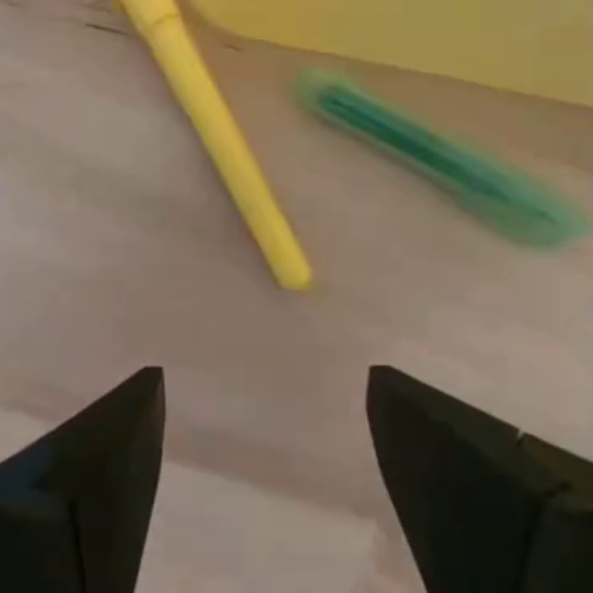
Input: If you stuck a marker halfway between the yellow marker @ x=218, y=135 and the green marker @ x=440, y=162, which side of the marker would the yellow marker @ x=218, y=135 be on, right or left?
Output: Left
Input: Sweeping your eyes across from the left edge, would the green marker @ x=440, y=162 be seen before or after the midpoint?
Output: After
